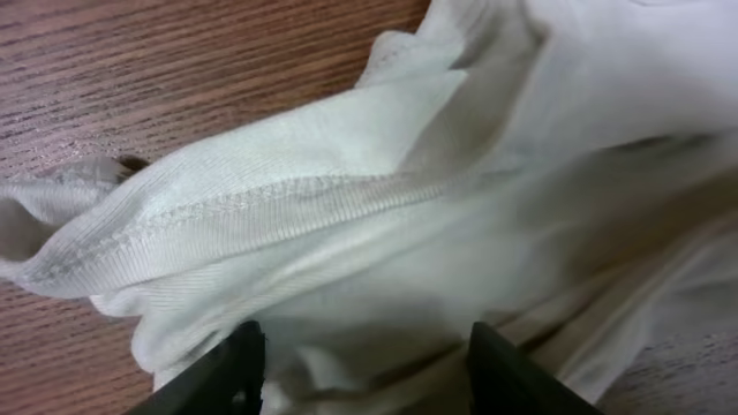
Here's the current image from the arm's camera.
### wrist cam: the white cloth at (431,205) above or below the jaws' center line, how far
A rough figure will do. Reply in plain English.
Looks like 0.03 meters up.

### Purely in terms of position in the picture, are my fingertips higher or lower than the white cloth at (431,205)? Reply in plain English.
The fingertips are lower in the picture.

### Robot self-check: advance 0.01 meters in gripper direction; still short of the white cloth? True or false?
True.

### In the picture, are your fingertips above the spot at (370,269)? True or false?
False.

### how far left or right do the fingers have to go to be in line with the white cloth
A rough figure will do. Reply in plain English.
0.02 meters to the right or so.

